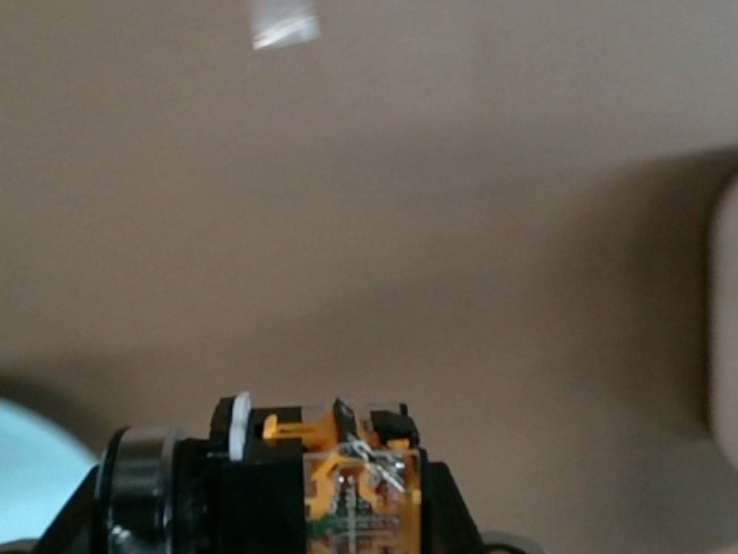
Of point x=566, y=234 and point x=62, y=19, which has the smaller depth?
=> Point x=62, y=19.
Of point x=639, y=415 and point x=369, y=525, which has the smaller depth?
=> Point x=369, y=525.
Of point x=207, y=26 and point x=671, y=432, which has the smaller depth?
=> Point x=207, y=26.
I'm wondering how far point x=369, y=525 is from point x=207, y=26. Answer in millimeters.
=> About 209 millimetres.
